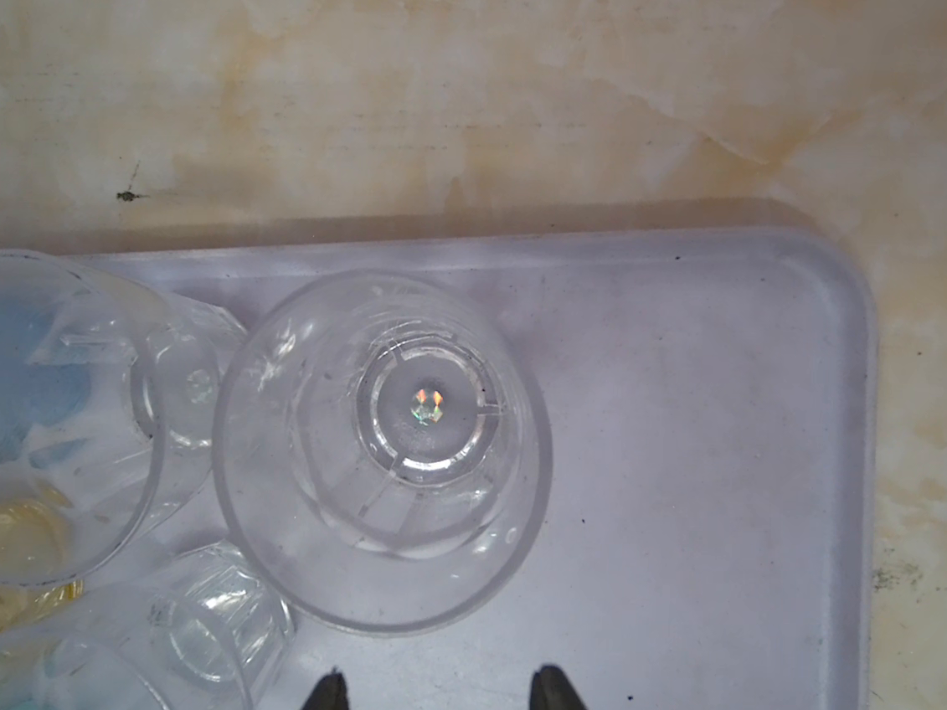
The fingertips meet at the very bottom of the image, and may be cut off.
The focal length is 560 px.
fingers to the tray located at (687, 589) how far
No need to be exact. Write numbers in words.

Sixteen centimetres

